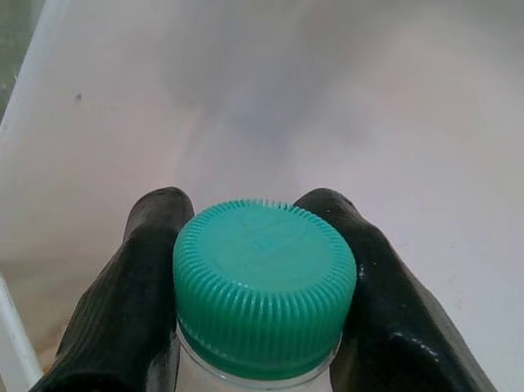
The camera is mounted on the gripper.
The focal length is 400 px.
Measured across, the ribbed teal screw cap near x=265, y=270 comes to 2.8 cm.
